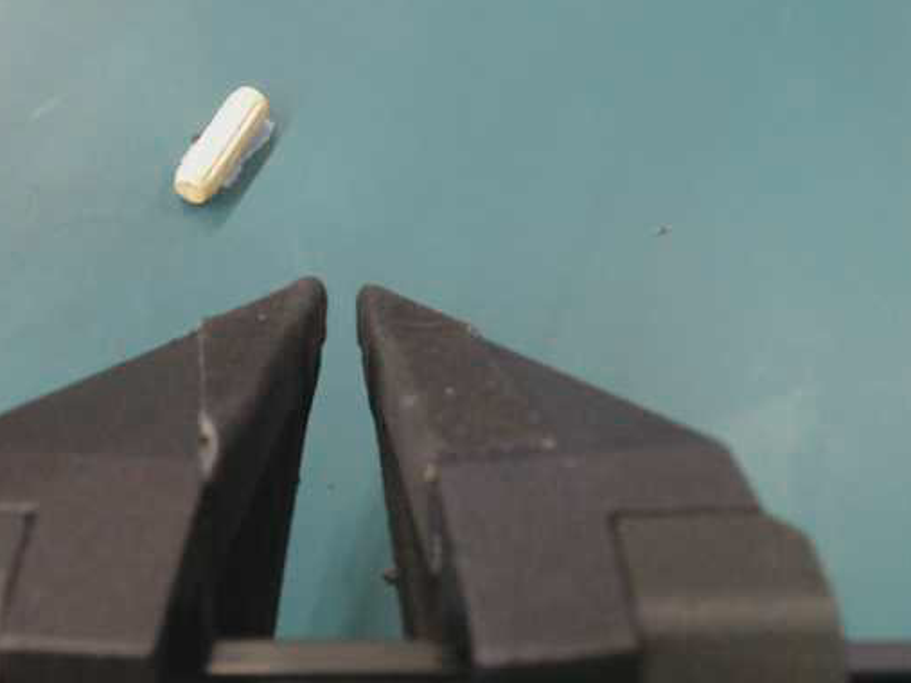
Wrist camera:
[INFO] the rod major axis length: 0.9 in
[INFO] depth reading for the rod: 7.9 in
